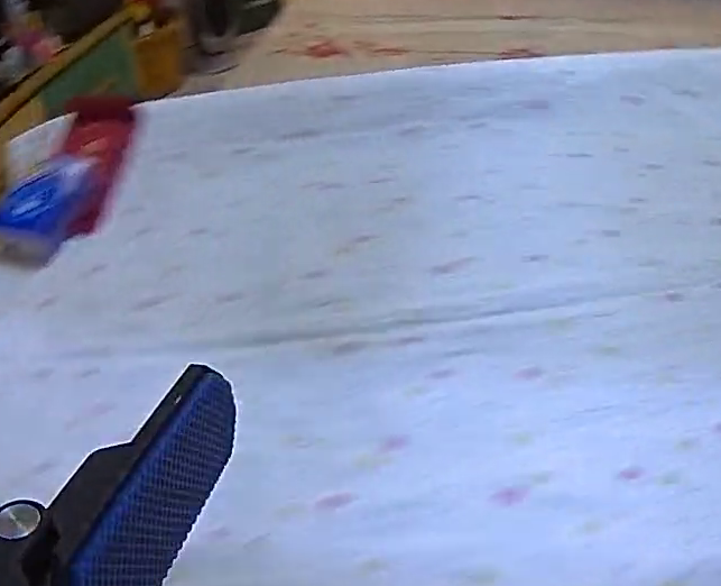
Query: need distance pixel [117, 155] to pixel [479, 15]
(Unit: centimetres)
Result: 197 cm
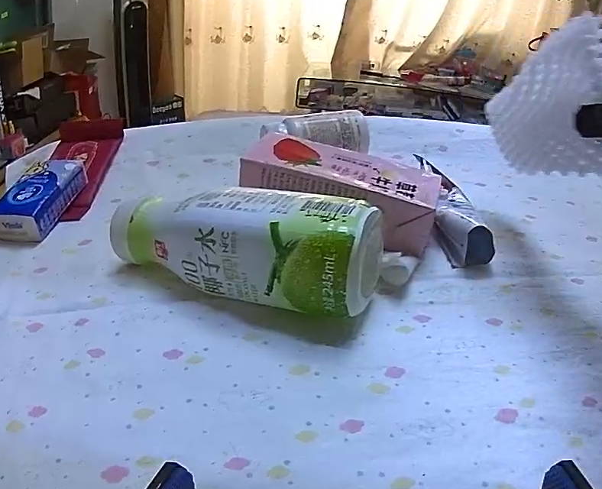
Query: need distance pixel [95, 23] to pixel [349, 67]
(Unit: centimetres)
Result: 152 cm
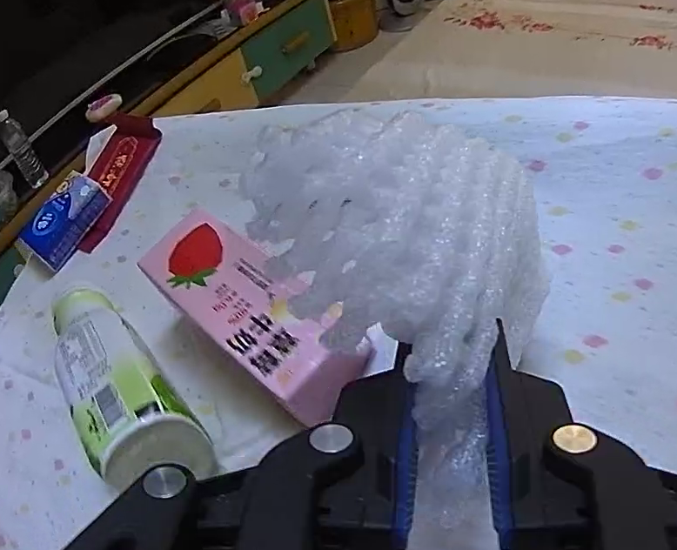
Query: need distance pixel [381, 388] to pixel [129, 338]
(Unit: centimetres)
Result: 19 cm
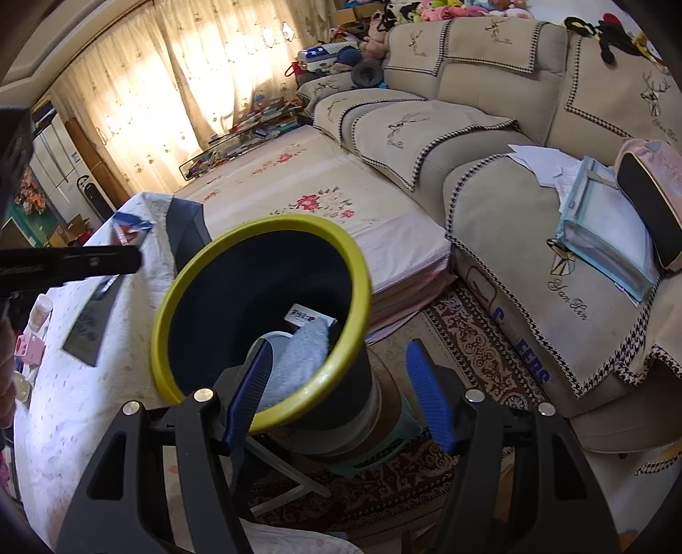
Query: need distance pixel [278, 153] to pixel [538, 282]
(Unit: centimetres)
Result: 187 cm
